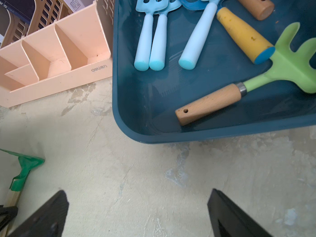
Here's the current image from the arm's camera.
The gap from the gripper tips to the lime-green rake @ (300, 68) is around 22.8 centimetres.
